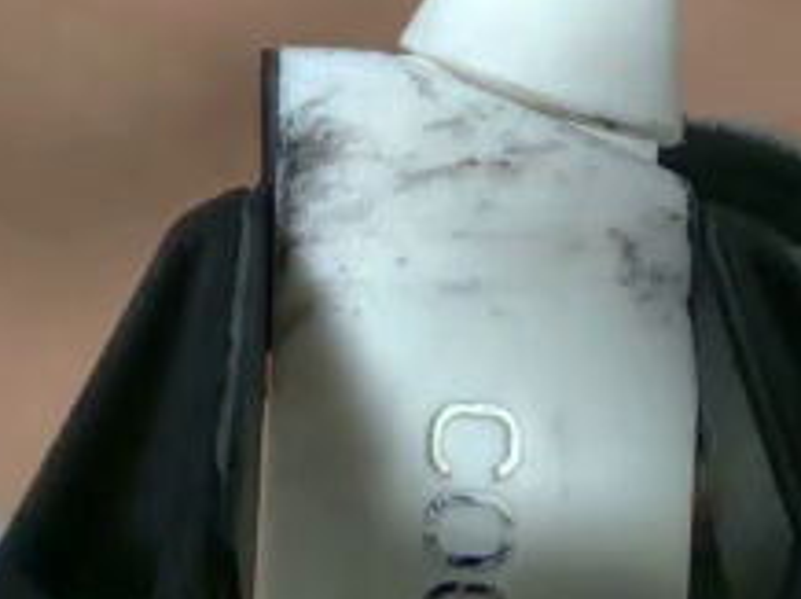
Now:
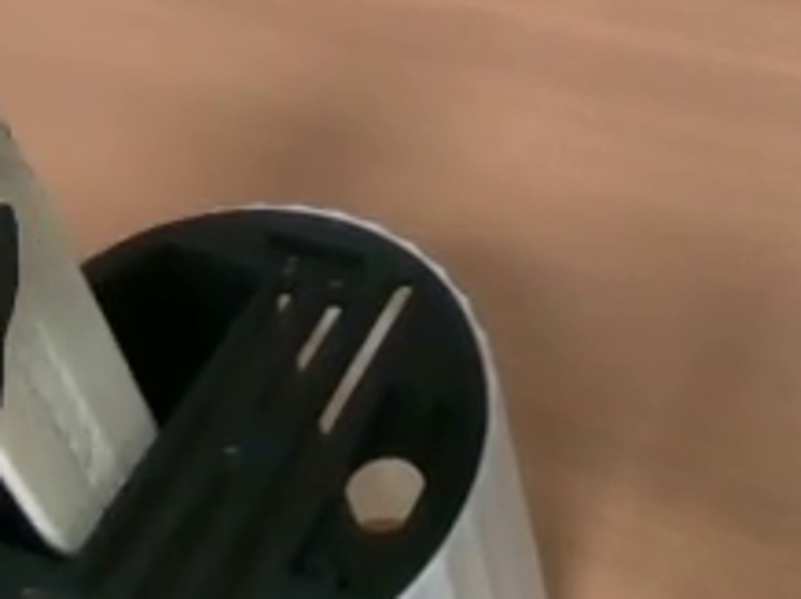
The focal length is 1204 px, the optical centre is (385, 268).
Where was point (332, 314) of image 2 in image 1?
[795, 240]
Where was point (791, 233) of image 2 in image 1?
out of view
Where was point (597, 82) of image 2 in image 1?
out of view
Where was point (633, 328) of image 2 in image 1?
out of view
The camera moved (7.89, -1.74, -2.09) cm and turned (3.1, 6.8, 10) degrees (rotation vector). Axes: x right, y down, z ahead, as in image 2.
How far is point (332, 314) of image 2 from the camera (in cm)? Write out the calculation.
In image 1: (795, 240)
Lens distortion: small
With the camera's turn undone = (795, 240) rotated by (-3.1, -6.8, -10) degrees = (636, 248)
Shift in x = 636 - 332 = 304 px
Pixels from centre = 636 - 385 = 251 px
Depth = (focal length * move right - pixels from centre * move ahead) / shift = (1204 * 7.89 - 251 * (-2.09)) / 304 = (9499.56 - (-524.59)) / 304 = 10024.15 / 304 = 33.0 cm
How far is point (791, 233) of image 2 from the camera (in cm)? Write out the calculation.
In image 1: out of view, so can't triangulate
Estimated depth: about 59.7 cm
